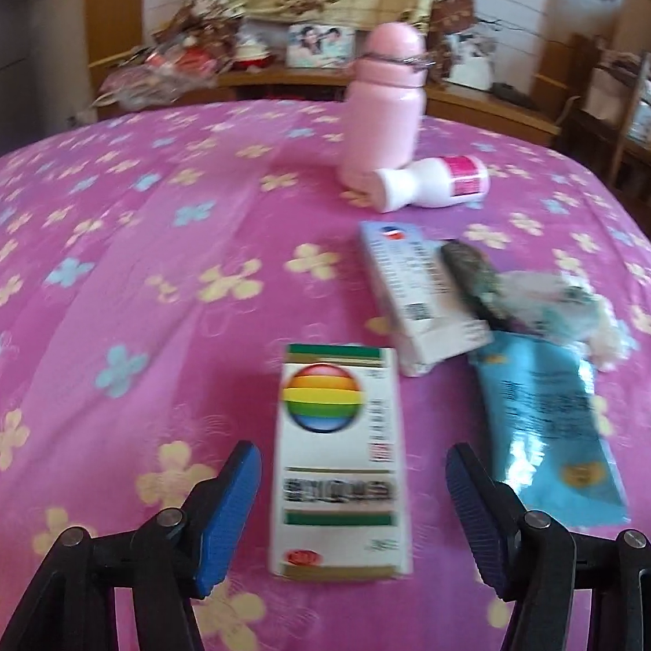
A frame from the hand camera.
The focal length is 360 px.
From this photo, how wide is the rainbow-logo carton at (x=337, y=466) (inches)? Format: JSON
Answer: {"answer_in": 2.0}
For this photo, is the toppled white bottle or the blue foil packet closer to the camera? Format: JSON
Answer: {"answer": "blue foil packet"}
What's the camera's distance to the dark wrapper (inches)? Format: JSON
Answer: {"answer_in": 7.9}
4 inches of clearance, enough for the long white carton at (x=416, y=298)? Format: JSON
Answer: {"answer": true}
I'm trying to tell which is farther from the camera, the counter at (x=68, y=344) or the rainbow-logo carton at (x=337, y=466). Format: JSON
Answer: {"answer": "counter"}
Please report the distance between the lens and the long white carton at (x=416, y=298). Answer in inches. Format: JSON
Answer: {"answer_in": 7.9}
